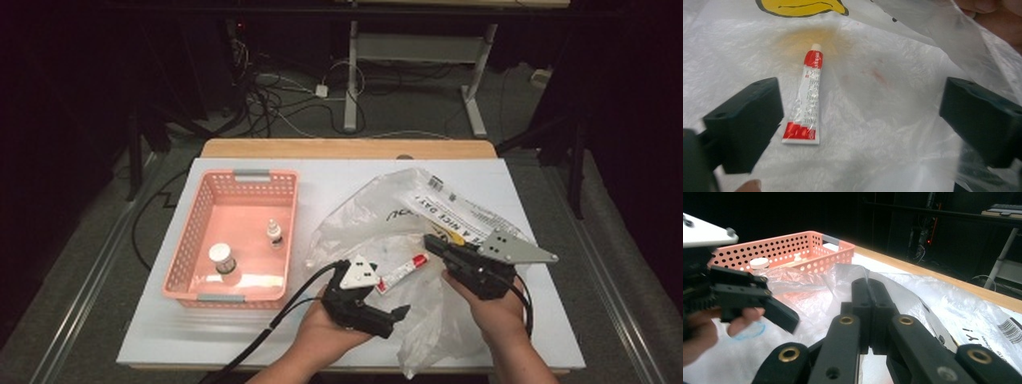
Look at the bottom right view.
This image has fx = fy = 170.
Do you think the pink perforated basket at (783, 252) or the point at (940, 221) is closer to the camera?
the pink perforated basket at (783, 252)
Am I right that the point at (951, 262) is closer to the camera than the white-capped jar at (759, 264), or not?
no
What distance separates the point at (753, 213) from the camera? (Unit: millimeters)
882 mm
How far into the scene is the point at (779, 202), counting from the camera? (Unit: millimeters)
965 mm
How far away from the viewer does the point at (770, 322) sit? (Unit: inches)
12.1 in
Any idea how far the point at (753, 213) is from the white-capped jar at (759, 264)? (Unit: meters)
0.659 m
